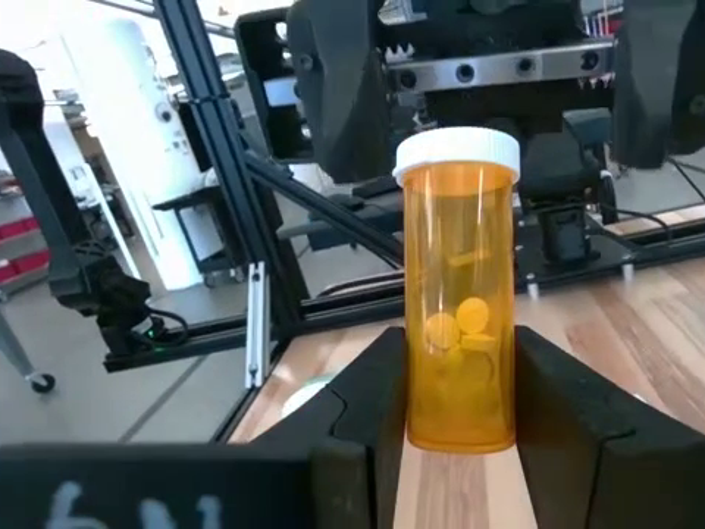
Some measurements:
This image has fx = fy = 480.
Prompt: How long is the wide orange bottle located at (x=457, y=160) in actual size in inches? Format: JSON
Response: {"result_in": 2.5}

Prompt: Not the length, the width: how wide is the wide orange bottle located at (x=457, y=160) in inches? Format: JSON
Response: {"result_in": 0.9}

